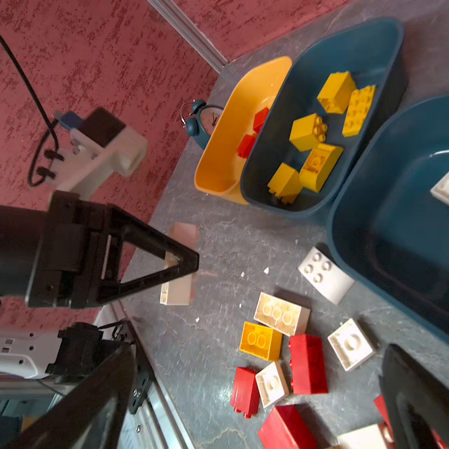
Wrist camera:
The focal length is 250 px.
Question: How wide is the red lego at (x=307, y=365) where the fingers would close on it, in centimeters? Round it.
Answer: Looks like 4 cm.

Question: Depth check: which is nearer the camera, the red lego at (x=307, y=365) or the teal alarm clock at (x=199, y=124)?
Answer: The red lego, I think.

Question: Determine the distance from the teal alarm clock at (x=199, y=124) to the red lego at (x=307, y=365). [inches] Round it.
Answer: Around 19 in.

